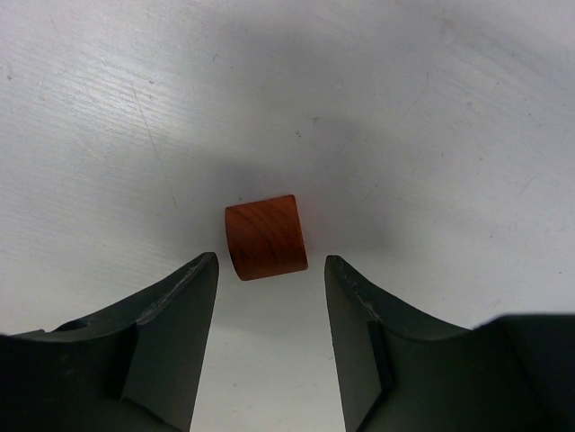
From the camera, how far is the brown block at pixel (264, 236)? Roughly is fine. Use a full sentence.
Measured from the camera, the brown block at pixel (264, 236) is 14 cm away.
